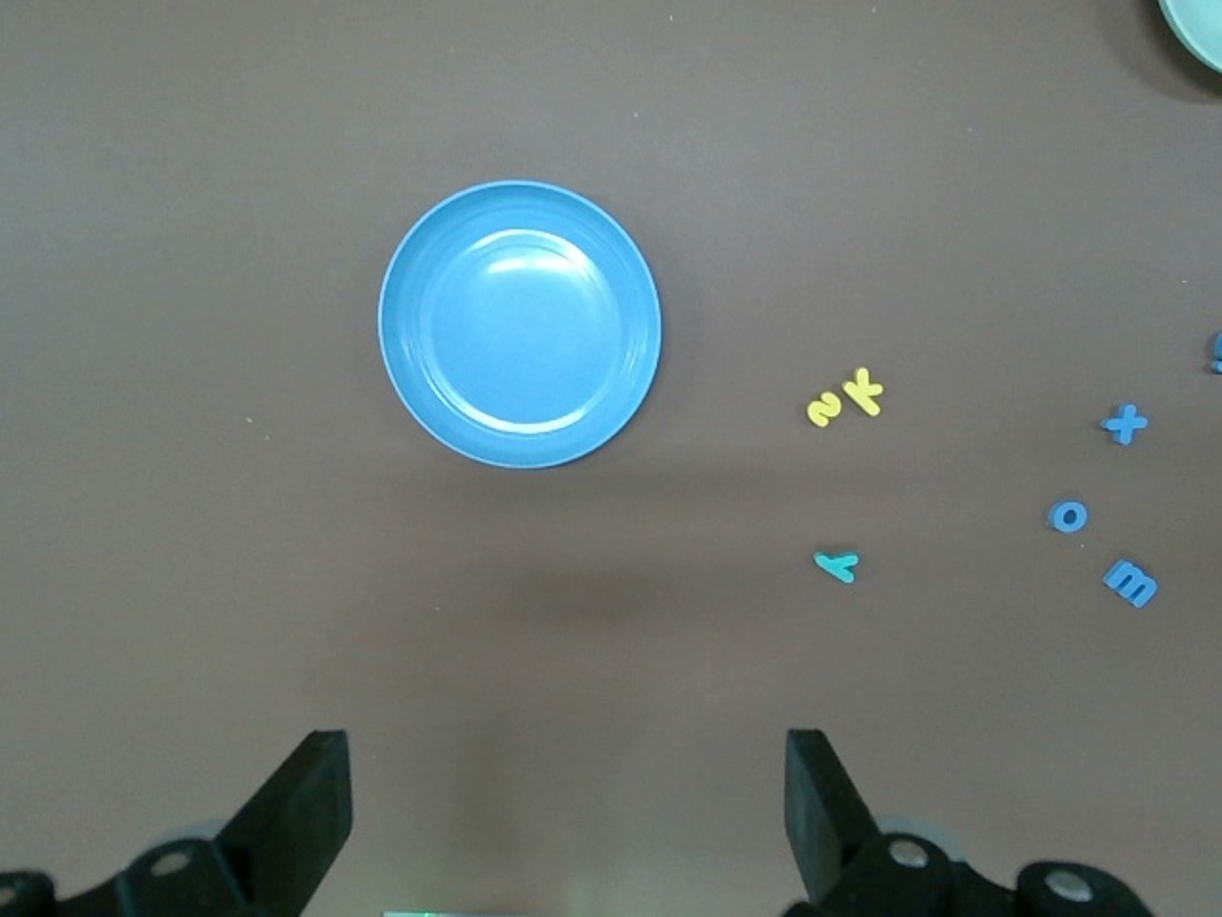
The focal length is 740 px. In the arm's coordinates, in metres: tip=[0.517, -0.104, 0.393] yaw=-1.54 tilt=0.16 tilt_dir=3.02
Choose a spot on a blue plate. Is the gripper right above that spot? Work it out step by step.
Blue plate: at (520, 314)
Going straight down, the gripper lands at: (615, 424)
Error right in the picture ≈ -0.068 m
Error up in the picture ≈ 0.078 m
Picture right, in the arm's axes = (cos(yaw), sin(yaw)) = (cos(-1.54), sin(-1.54)) = (0.031, -1.000)
Picture up, in the arm's axes = (-sin(yaw), cos(yaw)) = (1.000, 0.031)
Move = error right × picture right + error up × picture up = -0.068 × (0.031, -1.000) + 0.078 × (1.000, 0.031) = (0.076, 0.070) m
Goal = tip + move = (0.517, -0.104) + (0.076, 0.070) = (0.593, -0.034) m
Distance to move = √(0.076² + 0.070²) = 0.103 m
Lined up (within 0.02 m)? 0.103 ≥ 0.02, so no
